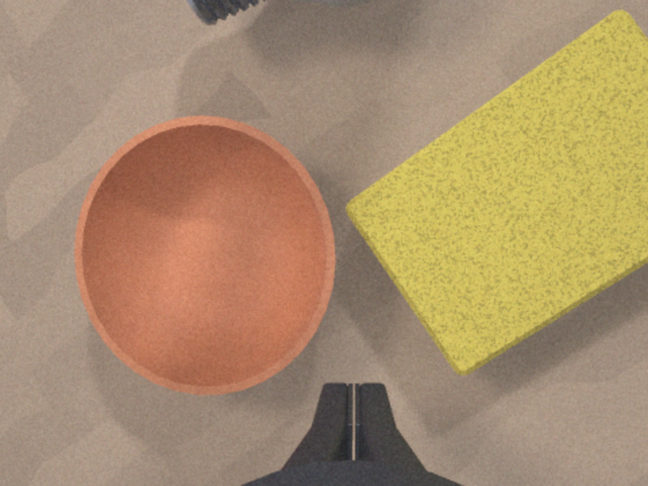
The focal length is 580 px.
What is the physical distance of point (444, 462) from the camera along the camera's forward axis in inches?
8.57

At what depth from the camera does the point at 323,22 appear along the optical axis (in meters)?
0.223

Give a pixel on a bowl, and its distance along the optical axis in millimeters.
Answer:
[204,255], 233 millimeters

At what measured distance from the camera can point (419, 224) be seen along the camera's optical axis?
192mm

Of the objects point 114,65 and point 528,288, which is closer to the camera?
point 528,288

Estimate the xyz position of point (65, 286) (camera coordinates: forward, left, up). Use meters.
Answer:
(0.253, 0.109, -0.019)

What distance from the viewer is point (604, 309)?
0.665 feet

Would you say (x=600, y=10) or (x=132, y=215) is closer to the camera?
(x=600, y=10)

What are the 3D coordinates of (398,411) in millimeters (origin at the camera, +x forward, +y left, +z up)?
(221, -29, -64)

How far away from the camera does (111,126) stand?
24.5 cm

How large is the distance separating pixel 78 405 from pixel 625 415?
217mm

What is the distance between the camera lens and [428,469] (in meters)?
0.219

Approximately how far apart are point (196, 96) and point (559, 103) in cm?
13.7

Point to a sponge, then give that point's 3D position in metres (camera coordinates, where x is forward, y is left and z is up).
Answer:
[550, 193], at (0.182, -0.072, 0.016)

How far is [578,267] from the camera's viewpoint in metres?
0.181

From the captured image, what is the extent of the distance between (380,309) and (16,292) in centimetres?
15.8

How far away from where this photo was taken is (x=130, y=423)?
248 millimetres

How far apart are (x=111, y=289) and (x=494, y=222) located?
5.59 inches

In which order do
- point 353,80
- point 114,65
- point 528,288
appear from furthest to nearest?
point 114,65 → point 353,80 → point 528,288
